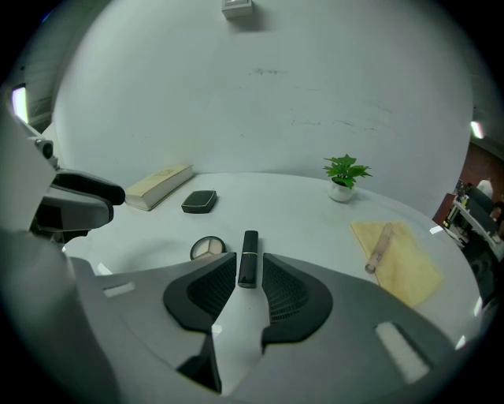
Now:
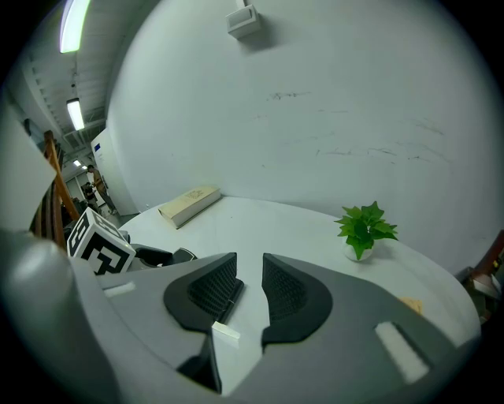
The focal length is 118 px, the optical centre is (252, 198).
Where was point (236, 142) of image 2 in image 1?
[213, 112]
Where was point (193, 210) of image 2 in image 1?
[165, 187]
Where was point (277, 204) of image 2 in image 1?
[256, 174]
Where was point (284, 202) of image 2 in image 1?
[263, 171]
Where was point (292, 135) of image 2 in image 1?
[271, 106]
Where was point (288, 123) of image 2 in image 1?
[267, 96]
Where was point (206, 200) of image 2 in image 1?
[179, 177]
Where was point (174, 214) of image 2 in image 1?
[144, 191]
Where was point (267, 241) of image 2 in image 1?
[260, 200]
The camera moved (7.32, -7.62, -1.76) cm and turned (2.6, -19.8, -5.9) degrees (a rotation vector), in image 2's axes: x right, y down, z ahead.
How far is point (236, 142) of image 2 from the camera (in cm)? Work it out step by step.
In image 1: (213, 112)
Lens distortion: too large to triangulate
Estimated depth ≈ 36.4 cm
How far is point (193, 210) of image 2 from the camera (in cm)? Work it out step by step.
In image 1: (165, 187)
Lens distortion: too large to triangulate
Estimated depth ≈ 38.9 cm
